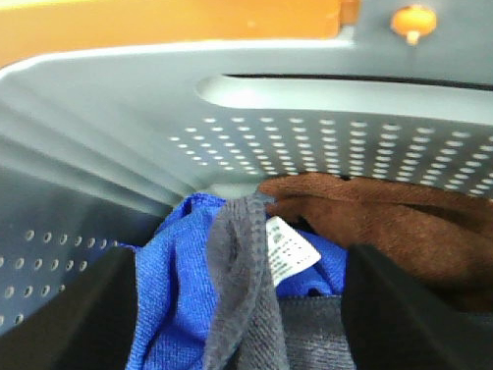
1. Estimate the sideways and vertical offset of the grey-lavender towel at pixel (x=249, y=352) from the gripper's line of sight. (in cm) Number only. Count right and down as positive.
(0.4, 3.6)
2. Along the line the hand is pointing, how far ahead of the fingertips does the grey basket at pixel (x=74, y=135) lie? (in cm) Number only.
5.6
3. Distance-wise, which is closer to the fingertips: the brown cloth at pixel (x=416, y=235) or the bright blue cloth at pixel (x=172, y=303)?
bright blue cloth
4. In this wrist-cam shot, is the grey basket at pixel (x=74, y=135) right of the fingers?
No
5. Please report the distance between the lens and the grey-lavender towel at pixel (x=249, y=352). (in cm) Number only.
14.7
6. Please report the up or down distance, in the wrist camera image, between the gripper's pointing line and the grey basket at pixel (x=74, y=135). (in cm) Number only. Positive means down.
-1.9
